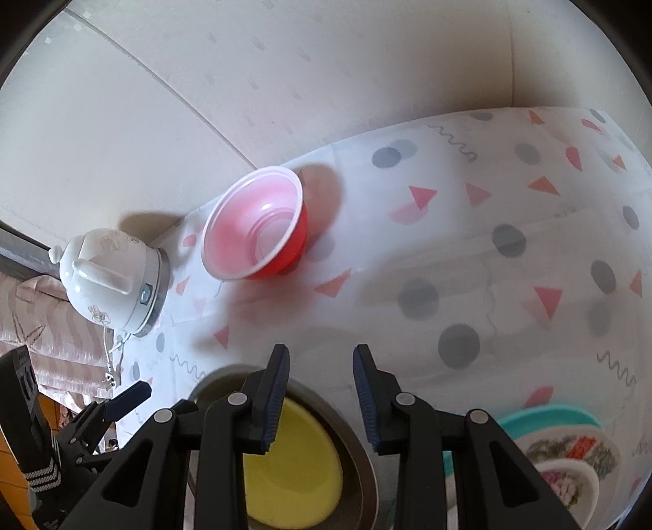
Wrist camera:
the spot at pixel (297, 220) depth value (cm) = 18
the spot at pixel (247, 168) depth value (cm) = 29
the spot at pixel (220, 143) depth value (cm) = 24
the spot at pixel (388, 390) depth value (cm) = 8
